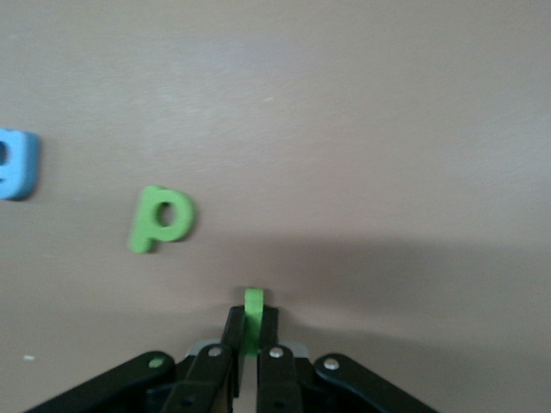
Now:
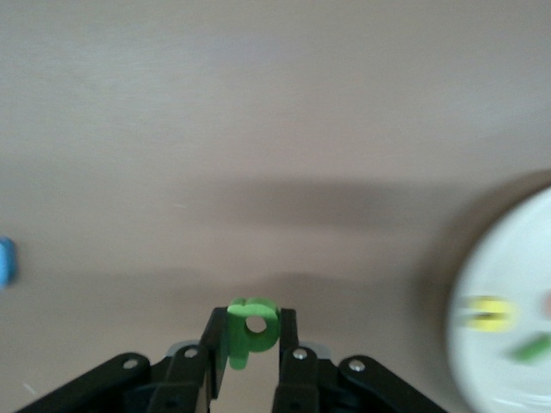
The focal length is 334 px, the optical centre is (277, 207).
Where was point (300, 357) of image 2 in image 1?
on the gripper
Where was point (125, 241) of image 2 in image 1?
[187, 148]
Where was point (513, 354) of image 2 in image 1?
out of view
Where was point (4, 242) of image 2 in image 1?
[30, 136]
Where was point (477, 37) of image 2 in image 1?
out of view
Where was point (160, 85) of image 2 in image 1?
out of view
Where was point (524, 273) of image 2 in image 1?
out of view
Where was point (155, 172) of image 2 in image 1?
[240, 55]
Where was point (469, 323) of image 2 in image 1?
out of view
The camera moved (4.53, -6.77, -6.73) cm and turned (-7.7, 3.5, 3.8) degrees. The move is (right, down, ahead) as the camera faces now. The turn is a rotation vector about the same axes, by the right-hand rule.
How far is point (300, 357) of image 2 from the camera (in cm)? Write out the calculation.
In image 1: it moves with the camera, so can't triangulate
Depth ~ 11.5 cm
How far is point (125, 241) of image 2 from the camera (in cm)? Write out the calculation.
In image 1: (187, 148)
Lens distortion: small
Corrected for the turn = (187, 148) rotated by (7.7, -3.5, -3.8) degrees = (156, 106)
Disparity in y = 106 - 241 = -135 px
Pixels from centre = 106 - 207 = -101 px
Depth = (focal length * move down - pixels from centre * move ahead) / disparity = (334 * (-6.77) - (-101) * (-6.73)) / (-135) = (-2261.18 - 679.73) / (-135) = -2940.91 / (-135) = 21.8 cm
